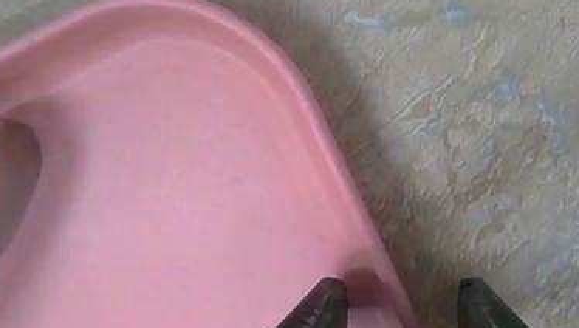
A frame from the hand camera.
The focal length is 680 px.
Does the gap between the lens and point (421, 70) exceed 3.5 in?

yes

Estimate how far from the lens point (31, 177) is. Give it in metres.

approx. 0.158 m

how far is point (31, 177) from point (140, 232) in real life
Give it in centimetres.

approx. 2.5 cm

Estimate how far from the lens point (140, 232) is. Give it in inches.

approx. 6.3 in

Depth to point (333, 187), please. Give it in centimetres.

approx. 14.4 cm

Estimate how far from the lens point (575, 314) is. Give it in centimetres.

approx. 14.1 cm

